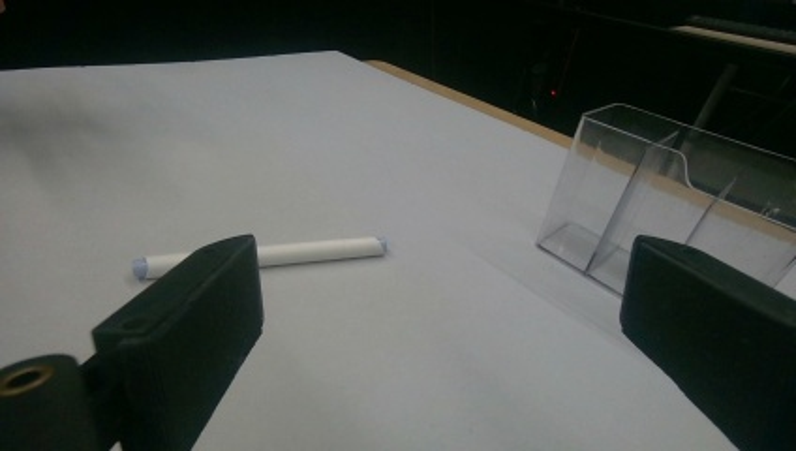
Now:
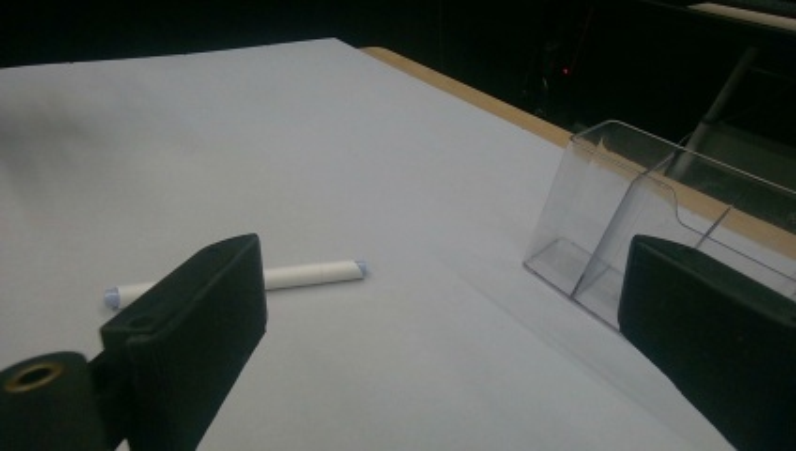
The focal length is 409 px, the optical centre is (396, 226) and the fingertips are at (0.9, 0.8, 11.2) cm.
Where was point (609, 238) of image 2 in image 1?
[615, 223]
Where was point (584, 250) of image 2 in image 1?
[593, 233]
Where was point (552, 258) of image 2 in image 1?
[564, 239]
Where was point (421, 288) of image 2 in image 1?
[440, 264]
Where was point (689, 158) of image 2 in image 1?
[692, 142]
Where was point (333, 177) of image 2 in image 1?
[346, 168]
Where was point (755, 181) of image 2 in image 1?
[757, 154]
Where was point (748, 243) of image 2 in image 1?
[738, 226]
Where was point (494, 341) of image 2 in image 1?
[516, 310]
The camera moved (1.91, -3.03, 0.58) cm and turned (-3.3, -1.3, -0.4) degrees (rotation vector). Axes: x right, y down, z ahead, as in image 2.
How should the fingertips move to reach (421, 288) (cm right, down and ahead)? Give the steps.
In image 1: (440, 264)
Lens distortion: small
With the camera's turn undone = (440, 264) rotated by (3.3, 1.3, 0.4) degrees = (449, 241)
Shift in y = 241 - 288 = -47 px
Pixels from centre = 241 - 226 = 15 px
Depth = (focal length × move down - pixels from centre × move ahead) / shift = (409 × (-3.03) - 15 × 0.58) / (-47) = (-1239.27 - 8.7) / (-47) = -1247.97 / (-47) = 26.6 cm
Right of the camera = (x - centre x) × depth / focal length = (421 - 396) × 26.6 / 409 = 1.6 cm
Down from the camera = (y - centre y) × depth / focal length = (288 - 226) × 26.6 / 409 = 4.0 cm
From the fingertips = (right, down, depth) - fingertips = (1.6, 4.0, 26.6) - (0.9, 0.8, 11.2) = (0.7, 3.2, 15.4) cm
Would closing now pinch that exact spot? no
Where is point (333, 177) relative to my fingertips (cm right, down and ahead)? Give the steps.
In image 1: (346, 168)
Lens distortion: small
With the camera's turn undone = (346, 168) rotated by (3.3, 1.3, 0.4) degrees = (355, 144)
Shift in y = 144 - 177 = -33 px
Pixels from centre = 144 - 226 = -82 px
Depth = (focal length × move down - pixels from centre × move ahead) / shift = (409 × (-3.03) - (-82) × 0.58) / (-33) = (-1239.27 - (-47.56)) / (-33) = -1191.71 / (-33) = 36.1 cm
Right of the camera = (x - centre x) × depth / focal length = (333 - 396) × 36.1 / 409 = -5.6 cm
Down from the camera = (y - centre y) × depth / focal length = (177 - 226) × 36.1 / 409 = -4.3 cm
From the fingertips = (right, down, depth) - fingertips = (-5.6, -4.3, 36.1) - (0.9, 0.8, 11.2) = (-6.5, -5.1, 24.9) cm
Would closing now pinch that exact spot? no
